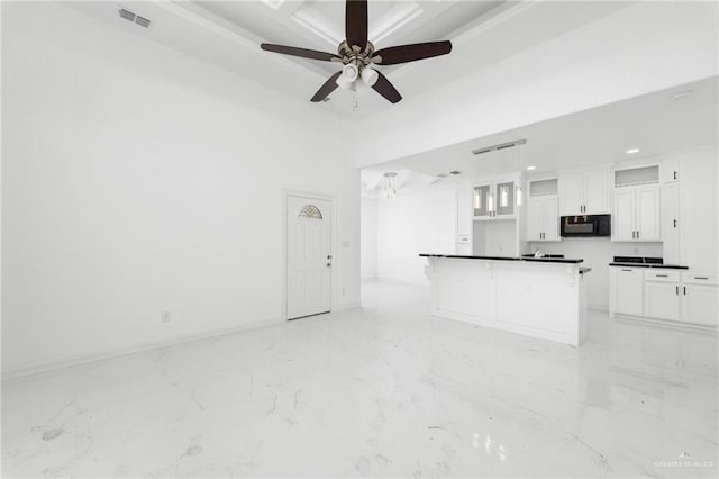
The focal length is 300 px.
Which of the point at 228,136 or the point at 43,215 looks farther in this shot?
the point at 228,136

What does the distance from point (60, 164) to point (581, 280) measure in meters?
5.75

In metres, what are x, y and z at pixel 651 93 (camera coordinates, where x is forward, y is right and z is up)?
(2.68, 2.63, 1.31)

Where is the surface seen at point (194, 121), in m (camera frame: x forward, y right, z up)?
(3.67, -2.03, 1.45)

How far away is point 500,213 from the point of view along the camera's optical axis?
6098mm

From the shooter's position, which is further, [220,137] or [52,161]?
[220,137]

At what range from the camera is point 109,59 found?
3.10 metres

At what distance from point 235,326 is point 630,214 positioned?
6.55 meters

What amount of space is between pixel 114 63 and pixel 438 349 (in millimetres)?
4642

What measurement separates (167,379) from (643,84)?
5.02 metres

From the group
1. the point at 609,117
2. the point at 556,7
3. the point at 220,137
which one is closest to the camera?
the point at 556,7

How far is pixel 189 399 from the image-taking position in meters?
2.28

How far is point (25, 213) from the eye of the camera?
106 inches

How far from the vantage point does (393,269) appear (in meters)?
9.27

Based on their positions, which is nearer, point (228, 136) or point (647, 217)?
point (228, 136)

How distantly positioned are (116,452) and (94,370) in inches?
59.9

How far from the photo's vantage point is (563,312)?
3.58 meters

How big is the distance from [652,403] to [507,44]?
3516mm

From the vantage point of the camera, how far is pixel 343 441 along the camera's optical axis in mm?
1814

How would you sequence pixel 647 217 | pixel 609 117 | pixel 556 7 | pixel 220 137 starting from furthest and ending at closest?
pixel 647 217
pixel 220 137
pixel 609 117
pixel 556 7

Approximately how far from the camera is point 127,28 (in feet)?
10.3

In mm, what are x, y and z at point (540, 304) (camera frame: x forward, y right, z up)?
(3762, 2297, -818)

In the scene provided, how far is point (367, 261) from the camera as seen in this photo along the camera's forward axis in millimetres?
9664
